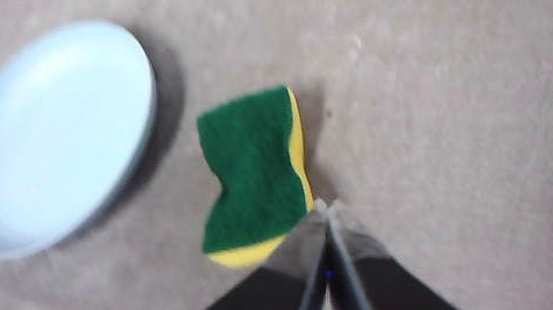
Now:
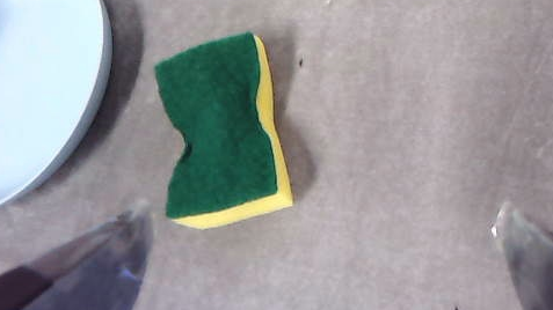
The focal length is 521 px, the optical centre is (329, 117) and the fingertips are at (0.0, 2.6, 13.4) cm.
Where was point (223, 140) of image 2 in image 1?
[258, 181]
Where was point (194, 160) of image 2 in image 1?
[230, 200]
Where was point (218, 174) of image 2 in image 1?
[252, 212]
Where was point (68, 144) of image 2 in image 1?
[112, 191]
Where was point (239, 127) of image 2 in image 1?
[273, 170]
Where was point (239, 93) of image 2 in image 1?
[273, 139]
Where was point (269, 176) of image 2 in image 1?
[300, 213]
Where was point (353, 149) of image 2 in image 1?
[378, 191]
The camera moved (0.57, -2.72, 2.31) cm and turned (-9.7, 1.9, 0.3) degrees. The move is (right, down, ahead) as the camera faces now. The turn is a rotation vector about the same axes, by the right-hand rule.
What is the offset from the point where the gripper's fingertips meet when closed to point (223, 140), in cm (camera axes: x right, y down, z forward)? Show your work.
Same point in image 1: (258, 181)
Lens distortion: small
With the camera's turn undone = (258, 181) rotated by (9.7, -1.9, -0.3) degrees = (241, 93)
Disparity in y = 93 - 140 = -47 px
Pixels from centre = 93 - 117 = -24 px
Depth = (focal length * move down - pixels from centre * move ahead) / disparity = (521 * (-2.72) - (-24) * 2.31) / (-47) = (-1417.12 - (-55.44)) / (-47) = -1361.68 / (-47) = 29.0 cm
Right of the camera = (x - centre x) * depth / focal length = (223 - 329) * 29.0 / 521 = -5.9 cm
Down from the camera = (y - centre y) * depth / focal length = (140 - 117) * 29.0 / 521 = 1.3 cm
Offset = (right, down, depth) - fingertips = (-5.9, 1.3, 29.0) - (0.0, 2.6, 13.4) = (-5.9, -1.3, 15.6) cm
Between the fingers? no
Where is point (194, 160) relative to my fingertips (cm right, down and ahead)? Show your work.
Same point in image 1: (230, 200)
Lens distortion: small
With the camera's turn undone = (230, 200) rotated by (9.7, -1.9, -0.3) degrees = (214, 112)
Disparity in y = 112 - 160 = -48 px
Pixels from centre = 112 - 117 = -5 px
Depth = (focal length * move down - pixels from centre * move ahead) / disparity = (521 * (-2.72) - (-5) * 2.31) / (-48) = (-1417.12 - (-11.55)) / (-48) = -1405.57 / (-48) = 29.3 cm
Right of the camera = (x - centre x) * depth / focal length = (194 - 329) * 29.3 / 521 = -7.6 cm
Down from the camera = (y - centre y) * depth / focal length = (160 - 117) * 29.3 / 521 = 2.4 cm
Offset = (right, down, depth) - fingertips = (-7.6, 2.4, 29.3) - (0.0, 2.6, 13.4) = (-7.6, -0.2, 15.9) cm
Between the fingers? no
